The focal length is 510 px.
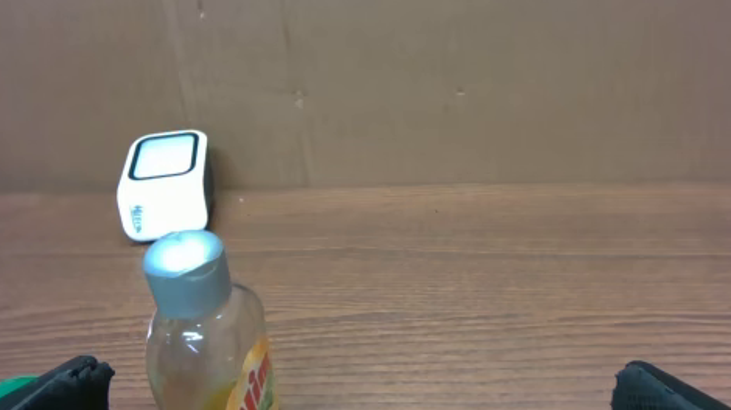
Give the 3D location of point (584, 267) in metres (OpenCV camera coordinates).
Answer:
(0.196, 0.056, 0.448)

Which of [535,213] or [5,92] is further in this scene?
[5,92]

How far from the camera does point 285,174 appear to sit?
0.66 meters

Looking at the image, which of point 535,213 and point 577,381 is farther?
point 535,213

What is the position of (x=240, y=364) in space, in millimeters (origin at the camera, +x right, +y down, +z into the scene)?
(-52, 66, 211)

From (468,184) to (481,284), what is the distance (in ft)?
0.72

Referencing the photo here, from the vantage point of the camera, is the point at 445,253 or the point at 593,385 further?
the point at 445,253

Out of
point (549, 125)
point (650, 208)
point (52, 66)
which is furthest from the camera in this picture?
point (52, 66)

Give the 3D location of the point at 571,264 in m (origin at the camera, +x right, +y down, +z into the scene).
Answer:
(0.187, 0.054, 0.452)

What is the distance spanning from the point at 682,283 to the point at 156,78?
0.61 m

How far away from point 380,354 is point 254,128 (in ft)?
1.22

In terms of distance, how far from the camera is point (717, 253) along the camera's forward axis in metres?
0.45

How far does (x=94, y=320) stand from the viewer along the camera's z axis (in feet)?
1.43

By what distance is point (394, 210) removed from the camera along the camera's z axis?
1.915 ft

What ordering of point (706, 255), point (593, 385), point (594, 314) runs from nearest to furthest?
point (593, 385)
point (594, 314)
point (706, 255)

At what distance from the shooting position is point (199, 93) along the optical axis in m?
0.63

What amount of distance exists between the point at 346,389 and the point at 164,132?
0.46m

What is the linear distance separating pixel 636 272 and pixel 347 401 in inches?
10.94

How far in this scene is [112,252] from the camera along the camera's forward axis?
0.54m

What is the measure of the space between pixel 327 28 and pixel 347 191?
0.649 ft

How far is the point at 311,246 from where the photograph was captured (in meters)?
0.52

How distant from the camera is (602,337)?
365mm

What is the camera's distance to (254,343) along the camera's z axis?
0.22m
